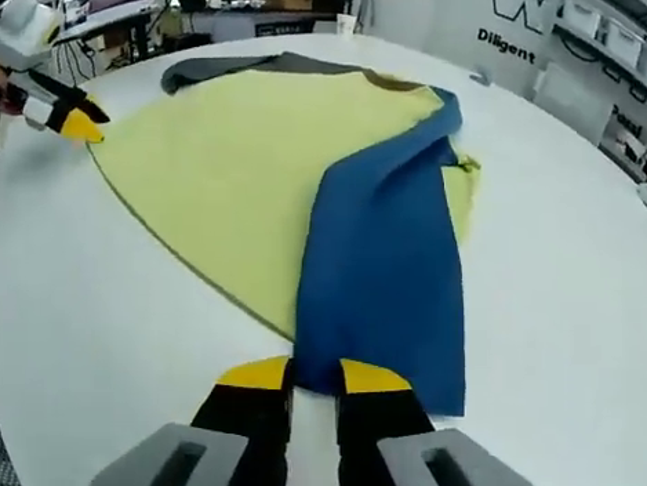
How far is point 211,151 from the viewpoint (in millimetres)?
253

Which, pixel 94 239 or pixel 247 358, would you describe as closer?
pixel 247 358

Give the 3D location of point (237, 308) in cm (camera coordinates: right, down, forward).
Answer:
(-4.7, 3.7, 15.5)

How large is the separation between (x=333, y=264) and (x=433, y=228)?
0.269 feet

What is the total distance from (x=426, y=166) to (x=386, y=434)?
0.231 meters

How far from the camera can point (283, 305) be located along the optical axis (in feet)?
0.513

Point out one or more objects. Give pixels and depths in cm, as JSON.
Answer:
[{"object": "blue cuff", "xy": [324, 344], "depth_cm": 13.4}]

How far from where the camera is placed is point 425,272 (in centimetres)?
16.9

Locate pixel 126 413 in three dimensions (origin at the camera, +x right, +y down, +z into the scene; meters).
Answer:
(-0.096, 0.088, 0.102)

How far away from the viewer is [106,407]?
3.97 inches

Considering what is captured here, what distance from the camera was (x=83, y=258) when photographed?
0.166 metres

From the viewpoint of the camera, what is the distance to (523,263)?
188mm

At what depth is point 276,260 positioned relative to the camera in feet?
0.583

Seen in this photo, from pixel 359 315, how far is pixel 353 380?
0.184 feet

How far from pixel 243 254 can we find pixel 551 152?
0.478 meters

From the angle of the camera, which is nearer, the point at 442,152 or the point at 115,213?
the point at 115,213

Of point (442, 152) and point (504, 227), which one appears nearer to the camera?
point (504, 227)

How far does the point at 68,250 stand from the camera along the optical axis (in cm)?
16.9
